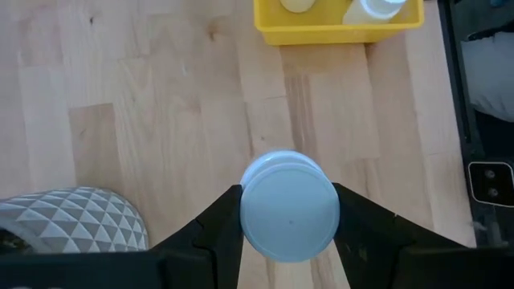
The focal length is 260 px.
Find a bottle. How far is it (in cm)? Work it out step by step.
Location: (368, 11)
Edge pixels: (346, 12), (397, 12)
Span in the image = 397 − 346 = 51 px
Real span ≈ 4.9 cm
Distance = focal length × real span / span in the image = 260 × 4.9 / 51 = 25.0 cm
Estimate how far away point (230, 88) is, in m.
0.28
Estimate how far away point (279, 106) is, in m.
0.28
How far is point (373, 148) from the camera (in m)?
0.28
